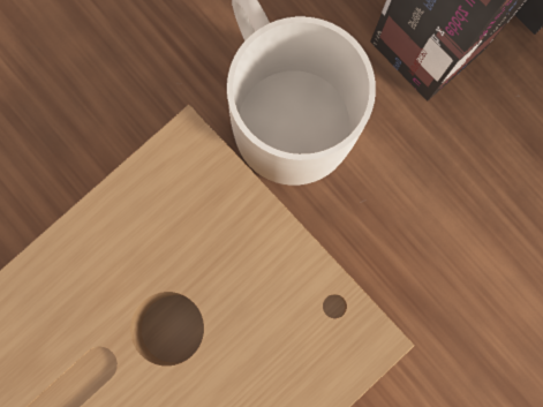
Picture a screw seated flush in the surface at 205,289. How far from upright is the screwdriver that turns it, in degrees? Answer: 0 degrees.
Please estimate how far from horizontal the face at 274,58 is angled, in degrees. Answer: 89 degrees.
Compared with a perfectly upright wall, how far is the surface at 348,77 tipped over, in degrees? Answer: 1 degree.
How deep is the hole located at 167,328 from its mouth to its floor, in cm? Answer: 4 cm.
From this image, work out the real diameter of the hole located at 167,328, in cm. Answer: 4 cm.
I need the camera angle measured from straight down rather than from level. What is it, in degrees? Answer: 10 degrees.
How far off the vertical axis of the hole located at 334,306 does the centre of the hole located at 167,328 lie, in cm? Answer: 9 cm.
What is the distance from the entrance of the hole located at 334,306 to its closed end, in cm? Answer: 1 cm.
